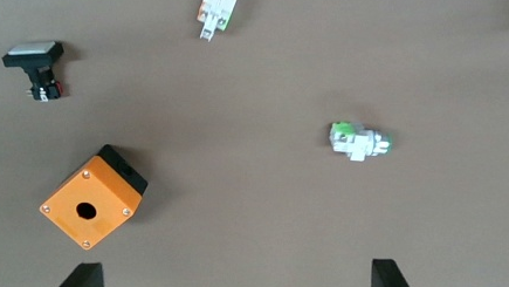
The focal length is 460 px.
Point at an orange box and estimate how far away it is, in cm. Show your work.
Position in the image: (91, 196)
Edges: (72, 175), (122, 224)
Apparent size = √((122 − 72)² + (224 − 175)²) = 70 px
Real size ≈ 7.5 cm
Distance from the camera = focal length × real size ÷ apparent size = 460 × 7.5 ÷ 70 = 49.3 cm
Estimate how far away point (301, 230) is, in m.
0.564
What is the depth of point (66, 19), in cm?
47.3
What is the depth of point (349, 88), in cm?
50.0
